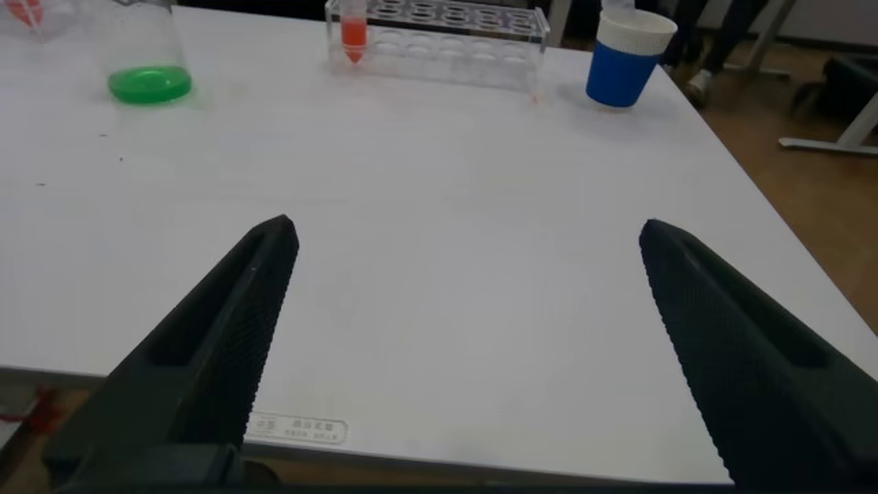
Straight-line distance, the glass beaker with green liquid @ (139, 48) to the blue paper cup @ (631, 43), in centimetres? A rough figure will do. Around 46cm
